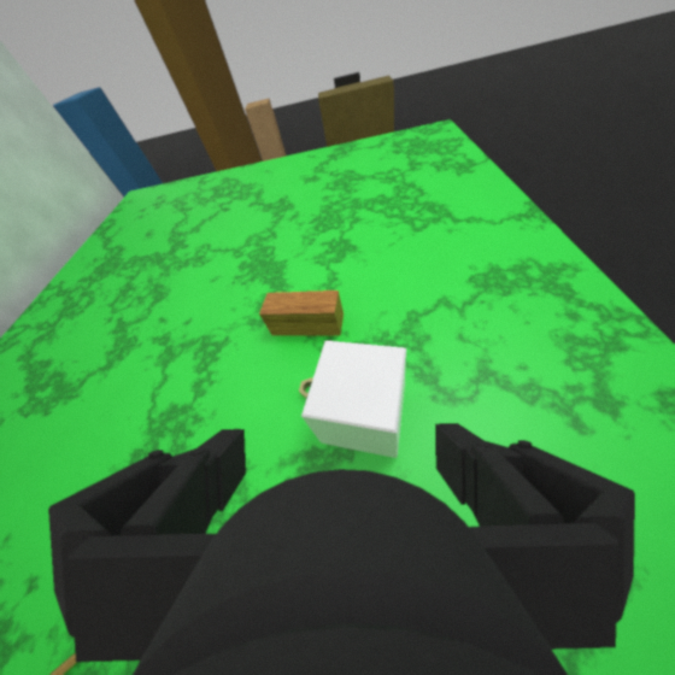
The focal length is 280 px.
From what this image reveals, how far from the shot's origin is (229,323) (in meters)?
0.31

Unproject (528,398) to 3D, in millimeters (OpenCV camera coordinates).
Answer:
(144, 46, 207)

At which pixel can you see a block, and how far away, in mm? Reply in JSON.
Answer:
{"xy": [358, 397], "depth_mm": 169}

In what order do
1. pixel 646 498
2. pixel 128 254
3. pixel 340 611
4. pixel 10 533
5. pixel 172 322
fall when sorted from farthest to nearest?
pixel 128 254 > pixel 172 322 > pixel 10 533 > pixel 646 498 > pixel 340 611

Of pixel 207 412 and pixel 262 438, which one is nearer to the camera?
pixel 262 438

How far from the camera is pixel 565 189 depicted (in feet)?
4.79

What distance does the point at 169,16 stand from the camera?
2.355 feet

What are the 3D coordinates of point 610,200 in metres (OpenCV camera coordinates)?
(1.331, -0.667, 1.345)

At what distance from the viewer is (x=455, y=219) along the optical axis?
35.6 cm

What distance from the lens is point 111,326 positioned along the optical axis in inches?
13.69

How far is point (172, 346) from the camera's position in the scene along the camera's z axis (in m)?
0.31

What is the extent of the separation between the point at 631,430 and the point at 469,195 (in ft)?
1.07

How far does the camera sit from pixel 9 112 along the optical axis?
45.0 cm

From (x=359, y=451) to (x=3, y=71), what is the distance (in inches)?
31.66

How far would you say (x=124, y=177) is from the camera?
4.163 feet

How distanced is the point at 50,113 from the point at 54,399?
1.918 feet

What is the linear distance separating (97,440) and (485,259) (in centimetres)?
42.4

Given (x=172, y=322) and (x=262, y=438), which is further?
(x=172, y=322)

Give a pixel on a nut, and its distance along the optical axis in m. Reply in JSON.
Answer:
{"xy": [305, 386], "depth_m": 0.242}
